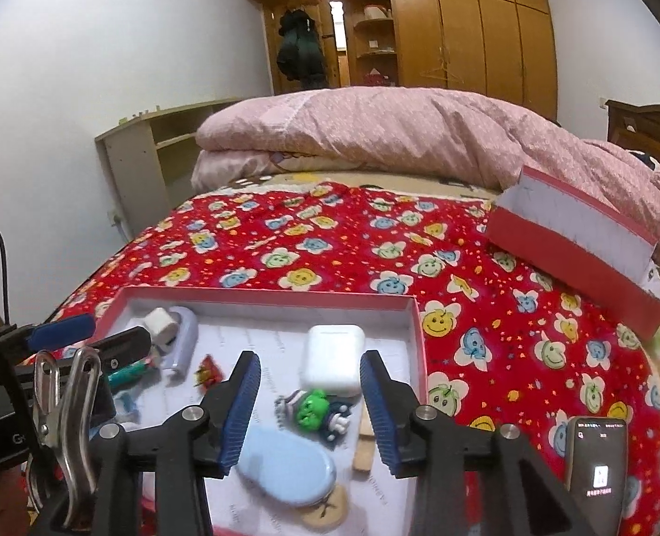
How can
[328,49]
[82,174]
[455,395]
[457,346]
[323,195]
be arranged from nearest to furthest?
1. [455,395]
2. [457,346]
3. [323,195]
4. [82,174]
5. [328,49]

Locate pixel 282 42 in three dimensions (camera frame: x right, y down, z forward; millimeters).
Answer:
(-445, -2349, 2301)

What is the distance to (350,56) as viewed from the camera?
254.5 centimetres

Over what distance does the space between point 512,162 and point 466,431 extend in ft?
2.081

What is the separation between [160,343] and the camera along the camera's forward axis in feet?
0.680

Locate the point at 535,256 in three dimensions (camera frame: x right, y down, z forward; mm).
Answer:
(240, -17, 277)

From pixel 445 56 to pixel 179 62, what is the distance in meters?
2.197

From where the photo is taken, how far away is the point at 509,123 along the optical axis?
0.549 meters

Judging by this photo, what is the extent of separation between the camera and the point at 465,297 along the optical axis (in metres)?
0.238

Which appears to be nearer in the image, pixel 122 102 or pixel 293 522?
pixel 293 522

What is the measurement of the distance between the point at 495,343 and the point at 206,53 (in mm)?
2551

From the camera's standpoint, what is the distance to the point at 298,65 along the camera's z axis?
7.760ft

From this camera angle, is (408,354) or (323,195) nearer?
(408,354)

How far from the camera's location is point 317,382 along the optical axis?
0.173 meters

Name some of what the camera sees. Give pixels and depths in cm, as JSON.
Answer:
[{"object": "matt cardboard box", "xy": [420, 343], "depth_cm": 17.8}]

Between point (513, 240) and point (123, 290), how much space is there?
43.7 centimetres

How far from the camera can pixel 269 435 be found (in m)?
0.147

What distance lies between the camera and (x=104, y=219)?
3.786 feet
